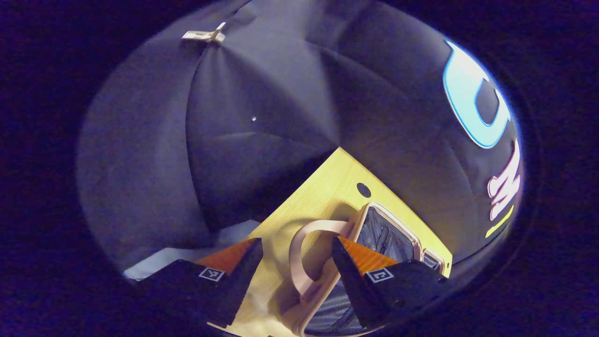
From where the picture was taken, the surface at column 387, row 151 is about 37.4 cm away.
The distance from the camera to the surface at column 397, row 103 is 26.9 cm.
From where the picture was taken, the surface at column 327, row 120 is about 40.0 cm away.
